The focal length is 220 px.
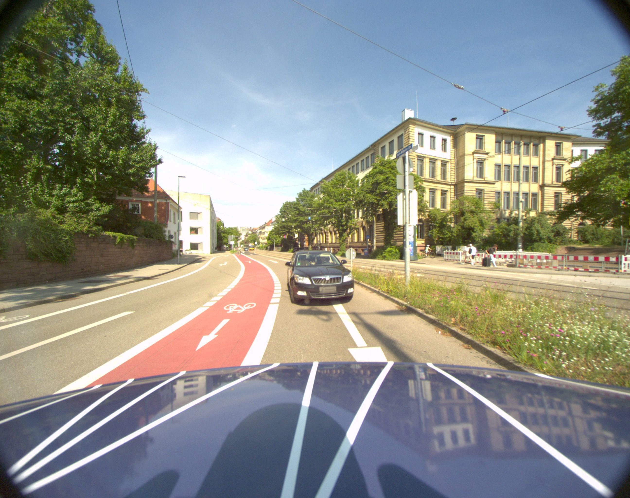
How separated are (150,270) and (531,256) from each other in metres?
30.6

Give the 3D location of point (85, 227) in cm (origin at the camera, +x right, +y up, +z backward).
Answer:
(-1210, 127, -1161)

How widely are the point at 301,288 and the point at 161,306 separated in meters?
4.53

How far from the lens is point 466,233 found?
2611cm

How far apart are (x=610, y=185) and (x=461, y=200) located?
11.4 m

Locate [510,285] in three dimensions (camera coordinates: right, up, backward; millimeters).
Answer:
(8132, -1407, -9248)

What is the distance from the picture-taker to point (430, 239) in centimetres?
3183

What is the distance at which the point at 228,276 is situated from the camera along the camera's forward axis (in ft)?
44.0

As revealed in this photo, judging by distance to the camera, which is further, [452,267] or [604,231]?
[604,231]

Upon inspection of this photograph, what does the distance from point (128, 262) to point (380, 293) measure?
18057 millimetres

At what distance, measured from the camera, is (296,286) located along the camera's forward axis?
5.78 m

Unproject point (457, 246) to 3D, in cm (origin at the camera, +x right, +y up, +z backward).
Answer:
(1789, 66, -2807)

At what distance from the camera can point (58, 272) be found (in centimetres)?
1027

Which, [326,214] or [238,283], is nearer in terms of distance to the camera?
[238,283]

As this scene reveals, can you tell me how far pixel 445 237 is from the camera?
2974cm

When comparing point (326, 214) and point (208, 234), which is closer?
point (326, 214)

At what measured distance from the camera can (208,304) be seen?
6.85m

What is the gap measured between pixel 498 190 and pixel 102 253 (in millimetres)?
47602

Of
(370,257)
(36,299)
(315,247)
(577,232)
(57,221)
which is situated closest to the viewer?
(36,299)

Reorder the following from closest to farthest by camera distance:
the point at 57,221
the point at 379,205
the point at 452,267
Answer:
1. the point at 57,221
2. the point at 452,267
3. the point at 379,205

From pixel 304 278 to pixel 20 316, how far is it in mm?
8011

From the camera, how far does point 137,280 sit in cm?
1212

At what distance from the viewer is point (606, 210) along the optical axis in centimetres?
2050
